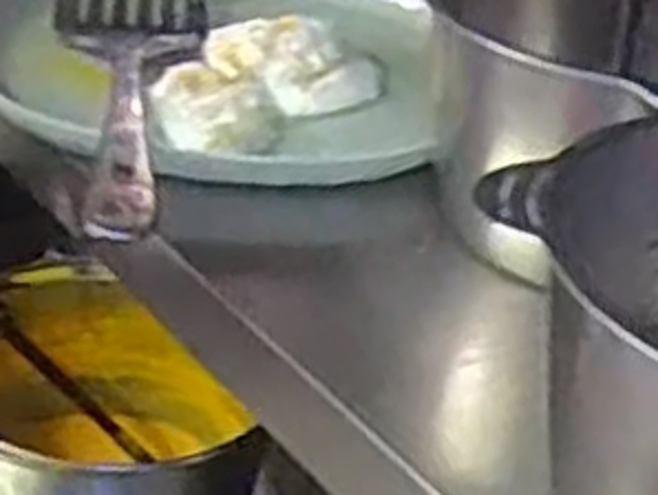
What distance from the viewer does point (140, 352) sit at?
3.055 ft

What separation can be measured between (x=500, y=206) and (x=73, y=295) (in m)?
0.540

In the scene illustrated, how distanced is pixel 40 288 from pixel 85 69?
0.769 feet

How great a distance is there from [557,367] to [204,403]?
550 millimetres

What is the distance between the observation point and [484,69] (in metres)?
0.548

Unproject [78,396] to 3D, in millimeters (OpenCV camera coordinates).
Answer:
(-154, 92, 914)

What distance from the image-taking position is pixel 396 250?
2.037ft

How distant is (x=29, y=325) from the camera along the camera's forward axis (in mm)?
927

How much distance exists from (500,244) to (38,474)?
29.4 cm

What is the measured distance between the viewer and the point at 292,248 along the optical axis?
2.063 feet

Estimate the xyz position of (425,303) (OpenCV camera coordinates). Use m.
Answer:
(0.038, 0.022, 0.591)

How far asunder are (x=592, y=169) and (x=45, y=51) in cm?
34.4

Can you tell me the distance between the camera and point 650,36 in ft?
2.126

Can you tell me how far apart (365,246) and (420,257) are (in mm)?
24

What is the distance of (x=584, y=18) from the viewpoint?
2.119 ft

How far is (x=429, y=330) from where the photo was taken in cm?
57.4

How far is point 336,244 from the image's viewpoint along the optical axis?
2.057 feet

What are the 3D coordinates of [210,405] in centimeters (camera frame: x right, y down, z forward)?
(-7.6, 10.2, 95.4)
